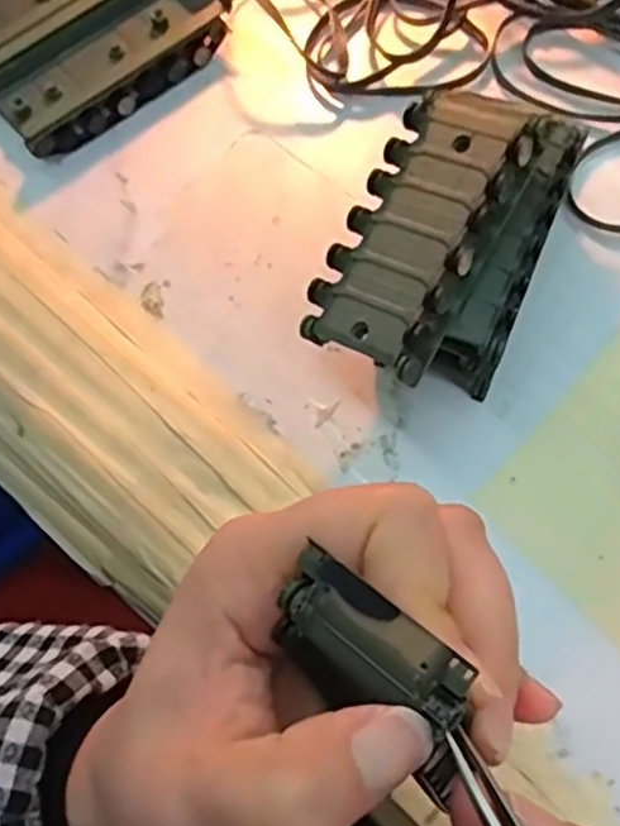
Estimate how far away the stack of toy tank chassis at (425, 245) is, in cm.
26.7
